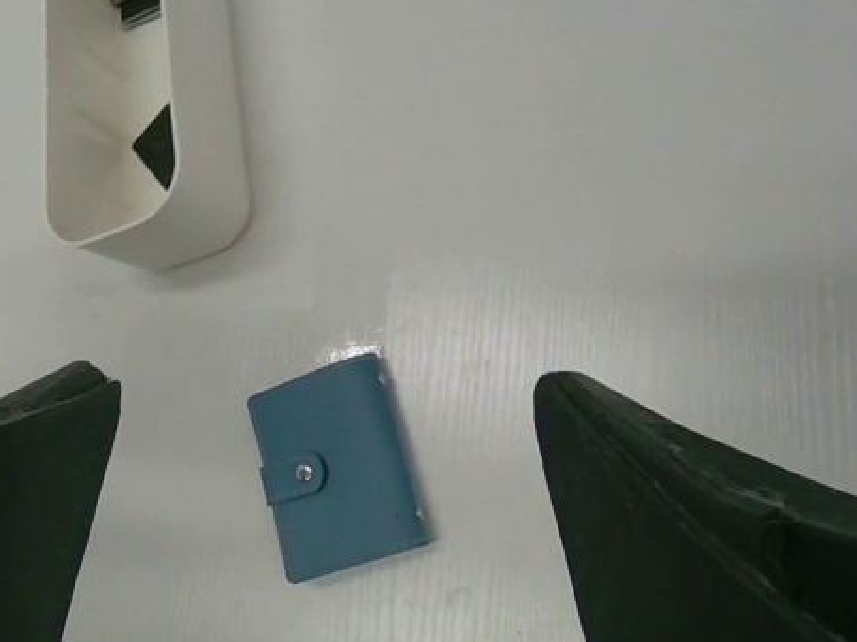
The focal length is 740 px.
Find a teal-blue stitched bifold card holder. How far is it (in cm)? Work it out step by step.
Position in the image: (336, 473)
Opposite edges: (309, 375), (359, 564)
Span in pixels = sqrt((359 - 309)**2 + (564 - 375)**2) = 196 px
Actual span ~ 10.2 cm
Depth = focal length * actual span / span in pixels = 740 * 10.2 / 196 = 38.5 cm
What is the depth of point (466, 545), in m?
0.371
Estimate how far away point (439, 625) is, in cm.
36.6
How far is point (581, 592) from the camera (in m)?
0.123
